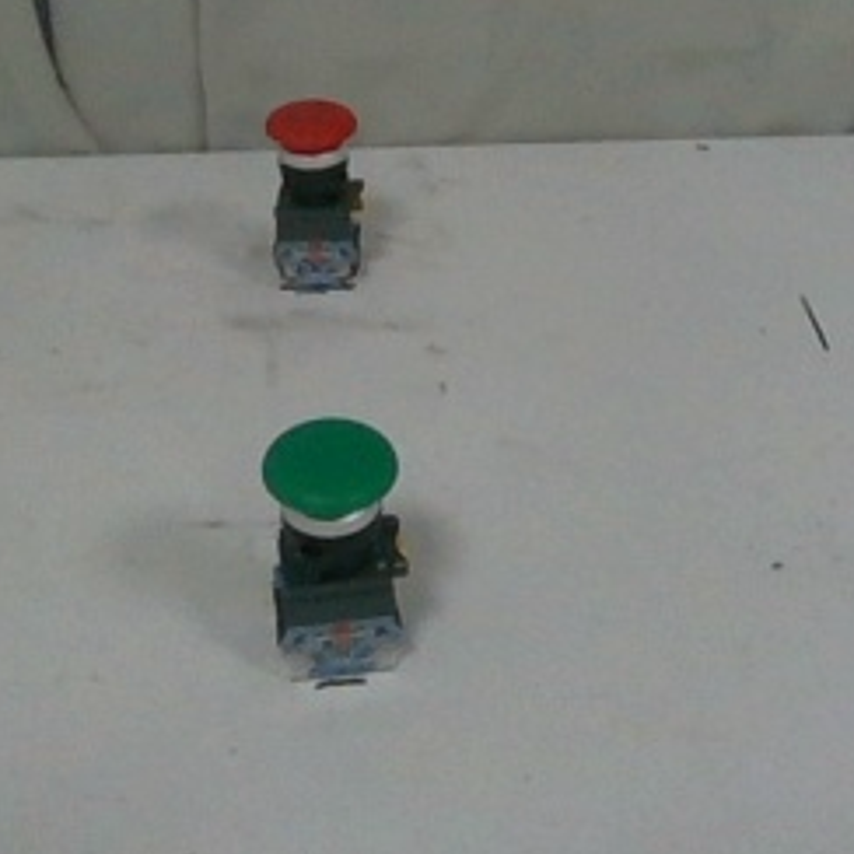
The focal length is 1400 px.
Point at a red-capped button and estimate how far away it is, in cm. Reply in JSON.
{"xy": [306, 127], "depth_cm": 58.2}
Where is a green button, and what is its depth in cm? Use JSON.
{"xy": [330, 467], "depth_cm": 39.4}
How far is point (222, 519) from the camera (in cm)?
48.5
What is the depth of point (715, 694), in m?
0.415
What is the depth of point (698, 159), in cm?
70.4
